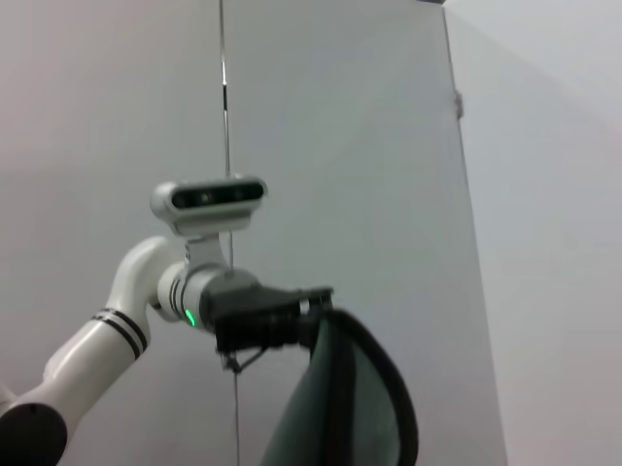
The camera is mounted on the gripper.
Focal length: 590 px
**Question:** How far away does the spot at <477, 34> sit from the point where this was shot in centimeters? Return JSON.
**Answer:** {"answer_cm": 99.0}

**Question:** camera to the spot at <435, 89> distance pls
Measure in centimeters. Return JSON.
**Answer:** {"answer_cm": 103.0}

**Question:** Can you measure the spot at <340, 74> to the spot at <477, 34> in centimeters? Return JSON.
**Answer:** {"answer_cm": 23.9}

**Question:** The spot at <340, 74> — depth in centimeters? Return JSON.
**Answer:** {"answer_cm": 97.8}

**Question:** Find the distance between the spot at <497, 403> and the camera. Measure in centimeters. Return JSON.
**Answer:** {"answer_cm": 90.3}

